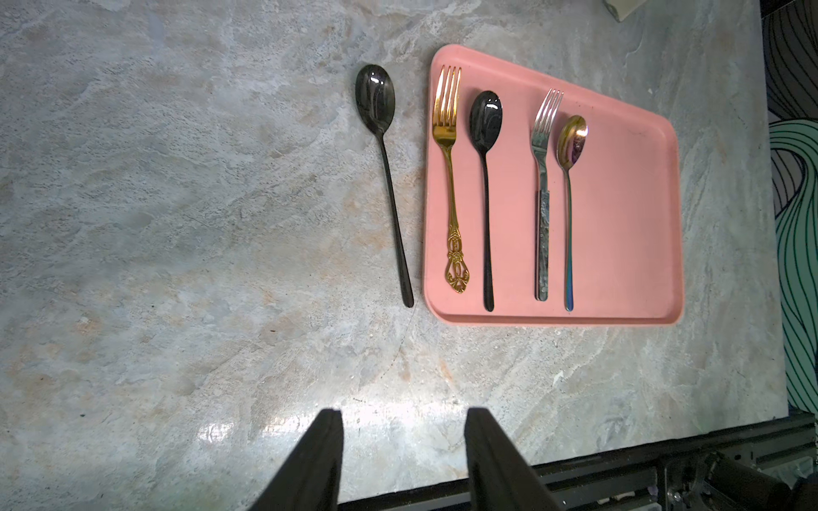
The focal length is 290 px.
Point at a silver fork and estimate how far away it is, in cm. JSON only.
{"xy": [541, 132], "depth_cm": 33.7}
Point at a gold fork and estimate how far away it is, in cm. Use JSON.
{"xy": [444, 114], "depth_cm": 29.3}
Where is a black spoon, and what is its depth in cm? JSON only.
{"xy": [373, 84], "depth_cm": 25.9}
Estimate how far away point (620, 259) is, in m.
0.368
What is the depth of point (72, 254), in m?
0.202
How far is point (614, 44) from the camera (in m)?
0.398
